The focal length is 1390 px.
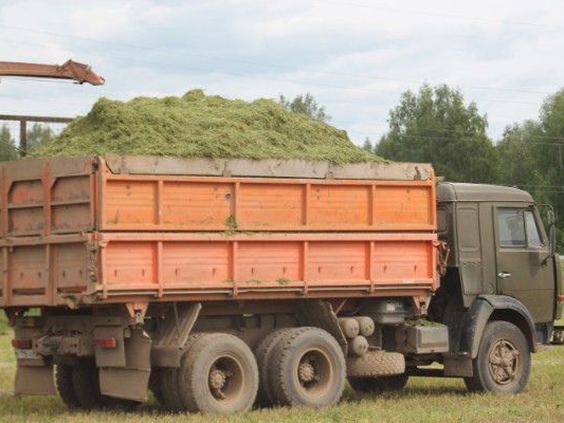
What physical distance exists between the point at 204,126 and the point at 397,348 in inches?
151

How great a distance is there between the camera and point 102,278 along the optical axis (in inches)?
552

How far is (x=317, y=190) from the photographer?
15977 millimetres

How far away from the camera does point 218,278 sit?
1502 cm

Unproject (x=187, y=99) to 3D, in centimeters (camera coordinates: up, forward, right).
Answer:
(138, 1723, -116)

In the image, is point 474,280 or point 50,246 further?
point 474,280

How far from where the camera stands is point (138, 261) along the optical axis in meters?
14.4

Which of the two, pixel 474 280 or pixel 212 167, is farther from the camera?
pixel 474 280

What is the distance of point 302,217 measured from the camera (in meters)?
15.8

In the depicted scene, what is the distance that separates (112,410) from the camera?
15943 mm

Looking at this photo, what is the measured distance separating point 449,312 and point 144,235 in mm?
5118

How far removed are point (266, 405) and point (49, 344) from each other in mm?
2569

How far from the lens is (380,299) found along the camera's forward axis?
1695cm

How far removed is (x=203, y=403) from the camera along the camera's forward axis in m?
14.7

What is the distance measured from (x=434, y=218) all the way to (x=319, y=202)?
1.77 metres

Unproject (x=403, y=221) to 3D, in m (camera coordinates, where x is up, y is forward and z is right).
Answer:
(-0.12, 16.75, 1.46)

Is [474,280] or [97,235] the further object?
[474,280]

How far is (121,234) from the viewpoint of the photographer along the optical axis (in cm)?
1419

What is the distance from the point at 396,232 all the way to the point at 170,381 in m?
3.51

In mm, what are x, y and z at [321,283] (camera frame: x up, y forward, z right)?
(-826, 15891, 446)

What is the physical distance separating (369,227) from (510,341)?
9.27 ft
